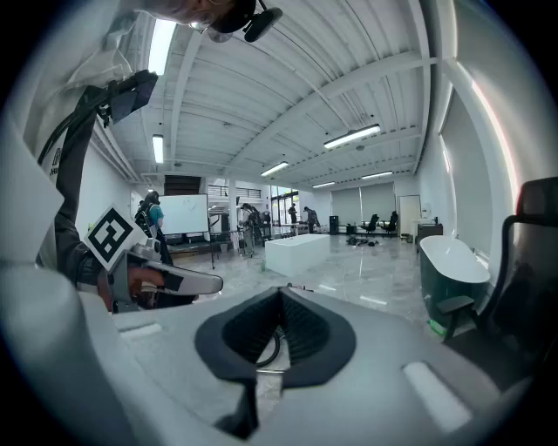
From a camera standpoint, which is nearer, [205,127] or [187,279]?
[187,279]

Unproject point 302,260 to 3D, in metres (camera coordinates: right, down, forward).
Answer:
(0.411, 0.688, 2.402)

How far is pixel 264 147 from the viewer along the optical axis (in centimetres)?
316.1

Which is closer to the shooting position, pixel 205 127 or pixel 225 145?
pixel 205 127

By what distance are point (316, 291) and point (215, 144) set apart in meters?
3.70

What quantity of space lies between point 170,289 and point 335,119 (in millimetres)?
3160

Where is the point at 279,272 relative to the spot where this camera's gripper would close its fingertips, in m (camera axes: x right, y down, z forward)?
(-0.008, 0.877, 2.310)

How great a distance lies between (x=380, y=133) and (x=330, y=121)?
4.384 ft

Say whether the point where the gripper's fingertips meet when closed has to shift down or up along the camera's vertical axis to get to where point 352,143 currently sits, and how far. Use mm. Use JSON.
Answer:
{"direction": "up", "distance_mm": 2133}

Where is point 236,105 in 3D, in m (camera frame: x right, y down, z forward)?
(-0.731, -1.982, 1.709)

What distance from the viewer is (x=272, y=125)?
2.21 m

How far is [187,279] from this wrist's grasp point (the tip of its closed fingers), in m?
0.11

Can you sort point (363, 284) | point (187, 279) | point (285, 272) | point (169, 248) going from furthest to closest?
point (169, 248)
point (285, 272)
point (363, 284)
point (187, 279)

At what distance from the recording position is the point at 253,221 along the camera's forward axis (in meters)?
3.83

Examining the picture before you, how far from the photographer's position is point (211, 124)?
2.02m

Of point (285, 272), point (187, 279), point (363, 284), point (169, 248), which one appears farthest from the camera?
point (169, 248)

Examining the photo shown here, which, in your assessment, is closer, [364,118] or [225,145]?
[364,118]

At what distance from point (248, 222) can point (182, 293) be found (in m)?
3.77

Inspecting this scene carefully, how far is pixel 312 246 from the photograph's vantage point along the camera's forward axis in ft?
8.61

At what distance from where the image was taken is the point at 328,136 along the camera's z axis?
2.68 meters

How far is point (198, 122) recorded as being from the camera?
188.5 cm

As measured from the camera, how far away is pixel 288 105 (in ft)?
5.91

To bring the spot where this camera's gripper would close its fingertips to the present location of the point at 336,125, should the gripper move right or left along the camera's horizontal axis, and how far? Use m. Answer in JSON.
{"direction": "right", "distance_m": 1.179}

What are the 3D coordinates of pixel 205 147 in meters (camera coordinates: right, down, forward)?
(-1.885, -1.915, 2.777)

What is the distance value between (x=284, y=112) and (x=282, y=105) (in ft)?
0.57

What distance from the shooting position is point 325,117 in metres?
2.05

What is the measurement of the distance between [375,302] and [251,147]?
3.66m
